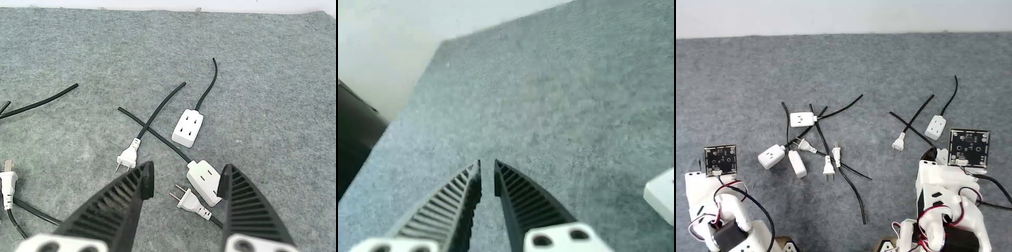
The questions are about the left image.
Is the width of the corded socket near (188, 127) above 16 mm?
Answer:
yes
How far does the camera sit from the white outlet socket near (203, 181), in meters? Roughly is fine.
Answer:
roughly 0.27 m
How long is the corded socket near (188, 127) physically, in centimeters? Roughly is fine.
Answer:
roughly 5 cm
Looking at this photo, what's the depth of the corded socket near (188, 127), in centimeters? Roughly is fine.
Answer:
roughly 31 cm
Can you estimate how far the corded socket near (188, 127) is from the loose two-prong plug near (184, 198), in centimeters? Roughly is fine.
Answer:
roughly 9 cm
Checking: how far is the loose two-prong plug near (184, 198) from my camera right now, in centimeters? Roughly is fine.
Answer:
roughly 27 cm
